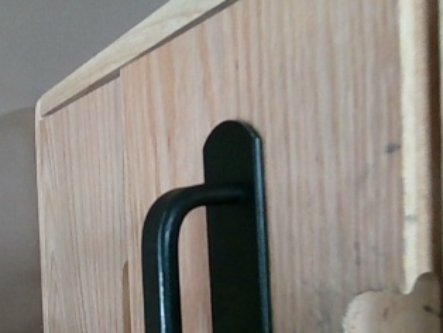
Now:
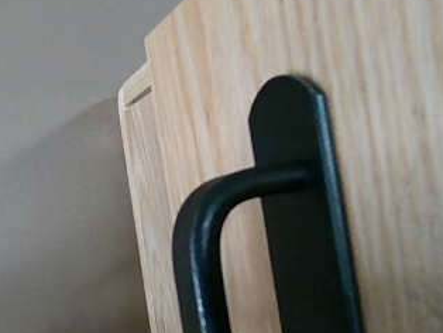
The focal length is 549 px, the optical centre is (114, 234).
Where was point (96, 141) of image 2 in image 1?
[10, 145]
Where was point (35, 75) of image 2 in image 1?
out of view
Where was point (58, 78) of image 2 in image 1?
out of view
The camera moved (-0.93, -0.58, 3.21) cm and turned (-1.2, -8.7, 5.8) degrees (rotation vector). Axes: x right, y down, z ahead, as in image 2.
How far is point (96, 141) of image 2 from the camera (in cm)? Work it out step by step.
In image 1: (10, 145)
Lens distortion: small
With the camera's turn undone = (10, 145) rotated by (1.2, 8.7, -5.8) degrees = (85, 142)
Parallax in x = 85 - 96 = -11 px
Pixels from centre = 85 - 114 = -29 px
Depth = (focal length * move right - pixels from centre * move ahead) / parallax = (549 * (-0.93) - (-29) * 3.21) / (-11) = (-510.57 - (-93.09)) / (-11) = -417.48 / (-11) = 38.0 cm
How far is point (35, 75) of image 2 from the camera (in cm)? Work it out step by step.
In image 1: out of view, so can't triangulate
Depth by eye ~ 36.9 cm
